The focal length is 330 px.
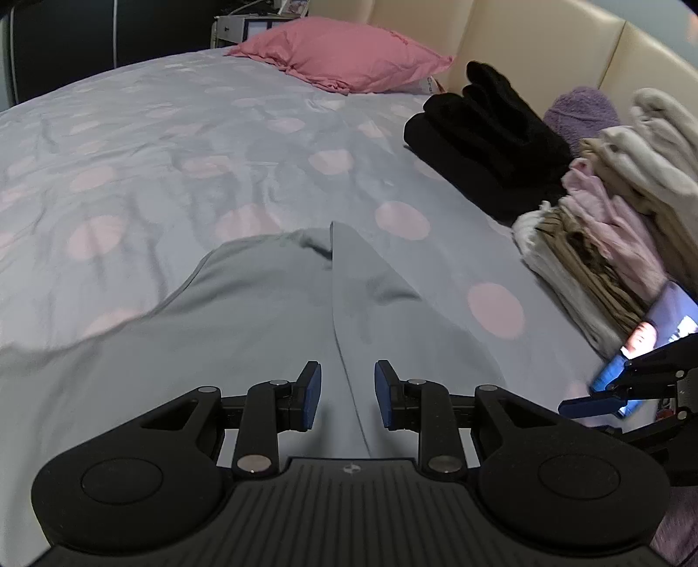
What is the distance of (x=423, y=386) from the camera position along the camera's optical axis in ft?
0.34

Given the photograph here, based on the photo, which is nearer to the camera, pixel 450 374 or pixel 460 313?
pixel 450 374

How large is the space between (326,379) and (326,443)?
5.0 cm

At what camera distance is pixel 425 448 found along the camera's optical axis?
65mm

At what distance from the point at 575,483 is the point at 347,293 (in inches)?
9.60

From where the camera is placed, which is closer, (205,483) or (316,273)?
(205,483)

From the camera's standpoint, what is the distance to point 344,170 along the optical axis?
17.29 inches

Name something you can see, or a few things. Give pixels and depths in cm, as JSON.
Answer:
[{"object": "cream headboard", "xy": [524, 48], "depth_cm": 67.5}]

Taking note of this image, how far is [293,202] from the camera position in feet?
1.20

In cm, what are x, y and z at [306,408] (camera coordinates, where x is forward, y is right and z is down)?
(9.7, -1.4, 3.7)

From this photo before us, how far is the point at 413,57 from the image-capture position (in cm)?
76.0

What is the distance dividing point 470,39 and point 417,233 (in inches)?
36.63

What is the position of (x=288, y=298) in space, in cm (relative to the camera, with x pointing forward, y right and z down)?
(27.5, -5.3, 0.6)

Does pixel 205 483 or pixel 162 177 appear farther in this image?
pixel 162 177

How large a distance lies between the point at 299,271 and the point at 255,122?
37.0 centimetres

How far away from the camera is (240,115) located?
525mm

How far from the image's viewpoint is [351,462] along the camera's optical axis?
6.0 cm

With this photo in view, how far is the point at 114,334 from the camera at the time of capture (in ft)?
0.69
